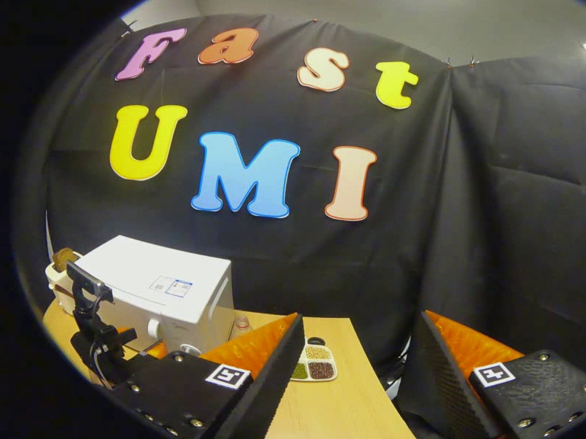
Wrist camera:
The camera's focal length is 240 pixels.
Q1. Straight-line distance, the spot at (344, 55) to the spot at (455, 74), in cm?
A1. ~56.7 cm

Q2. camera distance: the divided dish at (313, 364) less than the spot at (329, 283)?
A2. yes

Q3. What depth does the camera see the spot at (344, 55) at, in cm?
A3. ~70.2 cm

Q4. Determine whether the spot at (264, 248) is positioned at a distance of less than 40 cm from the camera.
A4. no

